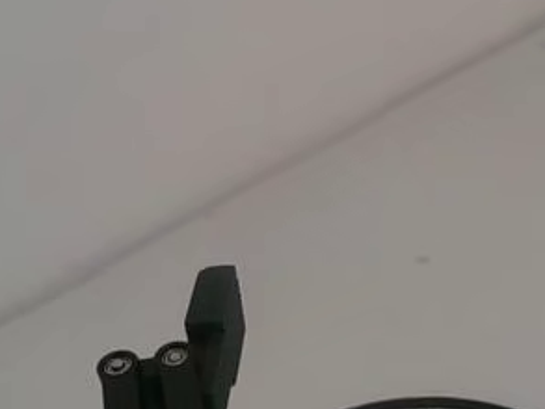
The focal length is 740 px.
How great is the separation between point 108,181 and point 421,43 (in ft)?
0.841

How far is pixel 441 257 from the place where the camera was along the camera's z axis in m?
0.395

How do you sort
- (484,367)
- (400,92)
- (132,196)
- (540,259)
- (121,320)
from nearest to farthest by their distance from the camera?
(484,367) → (540,259) → (121,320) → (132,196) → (400,92)

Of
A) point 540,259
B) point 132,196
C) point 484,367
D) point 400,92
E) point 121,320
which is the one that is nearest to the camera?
point 484,367

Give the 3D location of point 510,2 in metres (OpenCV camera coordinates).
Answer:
(0.196, -0.167, 0.594)

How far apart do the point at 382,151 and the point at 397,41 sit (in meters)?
0.099

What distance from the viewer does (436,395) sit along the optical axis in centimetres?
31.6

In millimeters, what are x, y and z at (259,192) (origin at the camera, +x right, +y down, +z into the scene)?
(-8, -8, 520)

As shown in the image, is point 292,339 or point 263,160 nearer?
point 292,339

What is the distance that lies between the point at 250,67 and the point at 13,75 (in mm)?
147

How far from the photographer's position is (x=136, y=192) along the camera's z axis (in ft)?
1.659

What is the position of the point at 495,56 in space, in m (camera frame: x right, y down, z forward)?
(0.181, -0.121, 0.584)

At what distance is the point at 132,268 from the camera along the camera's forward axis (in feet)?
1.610

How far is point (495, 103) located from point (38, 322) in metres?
0.341

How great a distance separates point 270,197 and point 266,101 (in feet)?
0.228

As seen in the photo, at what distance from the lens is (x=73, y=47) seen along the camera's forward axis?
0.452m

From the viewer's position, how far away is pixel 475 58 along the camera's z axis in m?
0.598

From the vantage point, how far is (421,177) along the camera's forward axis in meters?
0.468

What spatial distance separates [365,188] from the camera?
18.86 inches

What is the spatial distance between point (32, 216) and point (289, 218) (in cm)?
15.8

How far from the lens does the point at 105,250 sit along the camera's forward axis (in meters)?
0.511

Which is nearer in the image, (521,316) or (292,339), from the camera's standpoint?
(521,316)
